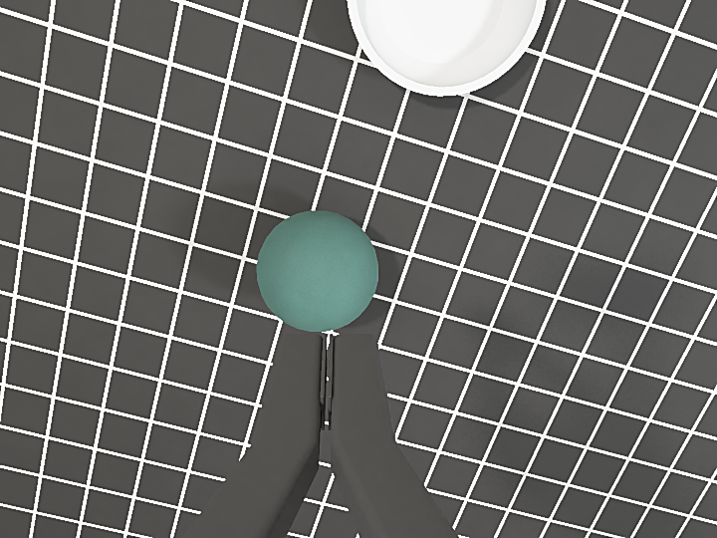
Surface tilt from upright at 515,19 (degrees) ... 42
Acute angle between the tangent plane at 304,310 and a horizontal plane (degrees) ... 22
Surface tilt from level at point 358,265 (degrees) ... 49
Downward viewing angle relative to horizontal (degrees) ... 72
